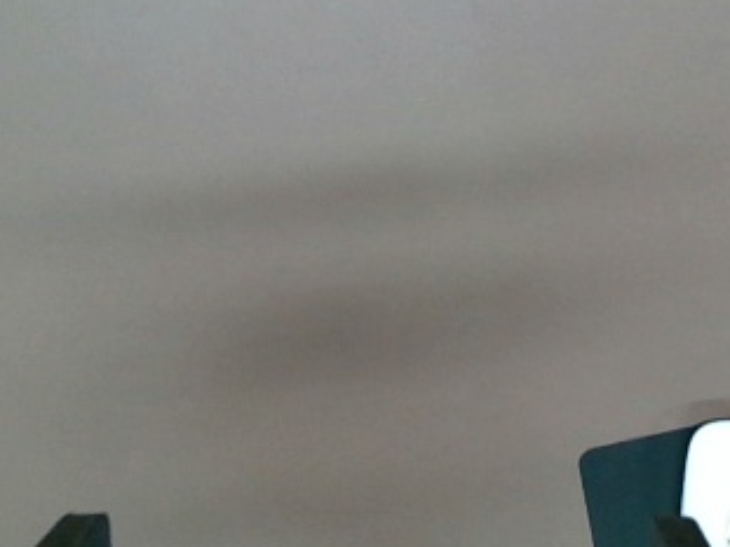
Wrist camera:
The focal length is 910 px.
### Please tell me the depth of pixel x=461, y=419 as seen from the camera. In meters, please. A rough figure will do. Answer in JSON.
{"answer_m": 0.61}

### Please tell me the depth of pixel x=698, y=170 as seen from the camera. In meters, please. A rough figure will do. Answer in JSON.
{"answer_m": 0.56}

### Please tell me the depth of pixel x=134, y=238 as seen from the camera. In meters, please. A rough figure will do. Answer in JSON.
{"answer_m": 0.57}

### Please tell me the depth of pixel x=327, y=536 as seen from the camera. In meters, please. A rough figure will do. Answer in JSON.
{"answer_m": 0.64}

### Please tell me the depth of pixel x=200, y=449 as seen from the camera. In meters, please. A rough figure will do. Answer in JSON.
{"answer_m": 0.62}

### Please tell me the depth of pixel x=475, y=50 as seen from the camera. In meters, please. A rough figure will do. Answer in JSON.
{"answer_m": 0.54}

